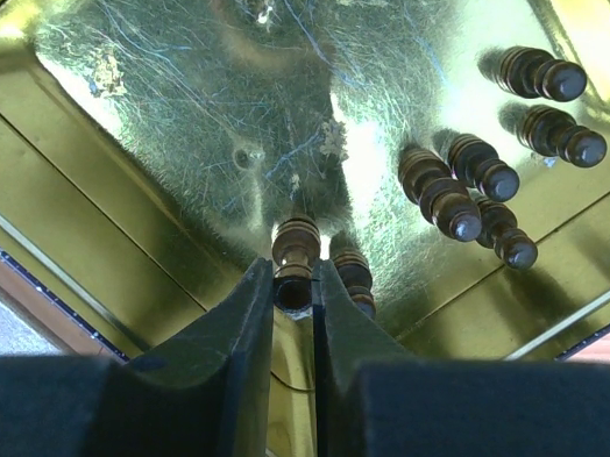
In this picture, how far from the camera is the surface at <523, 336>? approximately 156 millimetres
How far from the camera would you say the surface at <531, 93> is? approximately 147 millimetres
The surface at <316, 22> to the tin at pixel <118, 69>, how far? approximately 64 millimetres
